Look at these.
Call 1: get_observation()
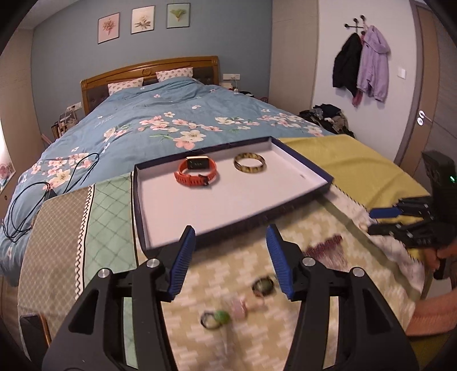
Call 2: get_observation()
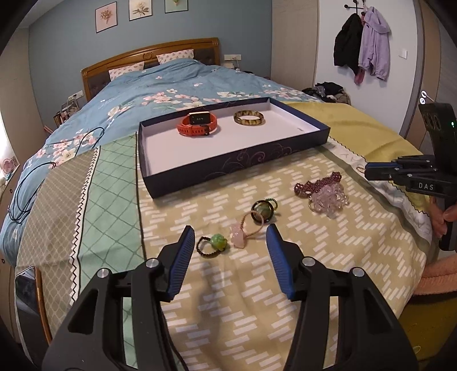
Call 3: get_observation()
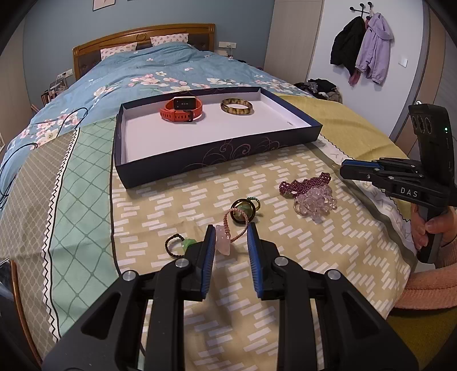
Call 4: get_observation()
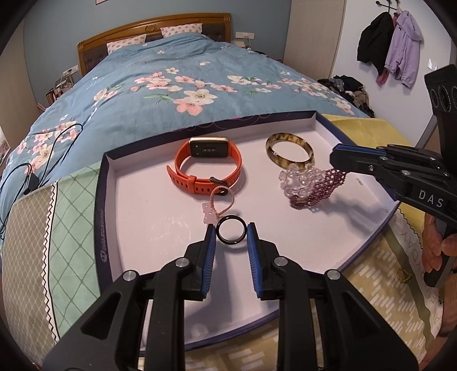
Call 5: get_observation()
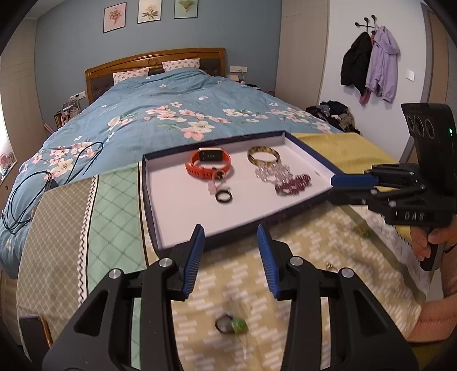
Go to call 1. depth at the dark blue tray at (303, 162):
0.32 m
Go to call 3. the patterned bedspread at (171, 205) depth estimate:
0.16 m
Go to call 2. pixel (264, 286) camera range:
0.12 m
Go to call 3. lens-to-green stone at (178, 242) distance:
0.13 m
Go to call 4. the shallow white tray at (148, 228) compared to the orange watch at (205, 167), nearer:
The shallow white tray
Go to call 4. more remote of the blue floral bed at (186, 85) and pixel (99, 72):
Pixel (99, 72)
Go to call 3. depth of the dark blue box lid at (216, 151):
0.19 m
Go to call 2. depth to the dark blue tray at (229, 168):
0.21 m
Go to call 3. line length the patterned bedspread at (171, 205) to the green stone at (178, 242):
0.04 m
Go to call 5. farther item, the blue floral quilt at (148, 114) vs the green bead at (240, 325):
The blue floral quilt
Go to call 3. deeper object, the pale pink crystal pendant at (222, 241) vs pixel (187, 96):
Pixel (187, 96)
